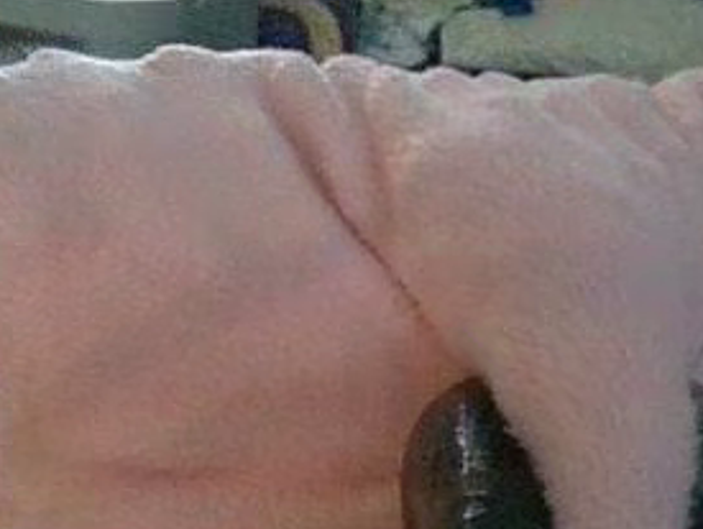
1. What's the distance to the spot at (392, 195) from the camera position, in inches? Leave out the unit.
4.6
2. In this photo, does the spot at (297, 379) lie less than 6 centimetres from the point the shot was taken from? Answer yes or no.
No.
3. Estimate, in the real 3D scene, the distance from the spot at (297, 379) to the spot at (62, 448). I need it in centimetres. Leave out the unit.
2.5
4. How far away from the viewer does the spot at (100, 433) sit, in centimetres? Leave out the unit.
11.2
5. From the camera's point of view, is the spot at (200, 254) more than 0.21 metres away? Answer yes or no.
No.
